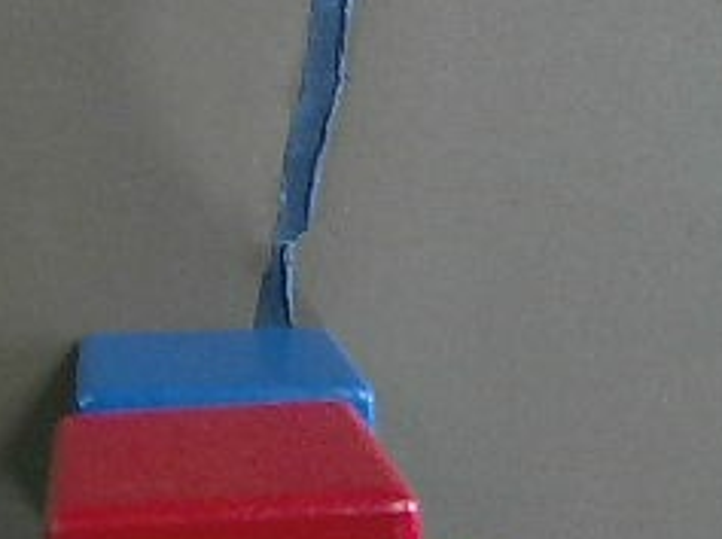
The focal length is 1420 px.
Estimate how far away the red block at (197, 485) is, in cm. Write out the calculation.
Real size: about 4.8 cm
Edges: (50, 497), (396, 470)
Apparent size = sqrt((396 - 50)^2 + (497 - 470)^2) = 347 px
Depth = focal length * real size / apparent size = 1420 * 4.8 / 347 = 19.6 cm
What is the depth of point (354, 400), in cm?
23.6
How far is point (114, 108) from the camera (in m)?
0.280
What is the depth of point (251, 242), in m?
0.283
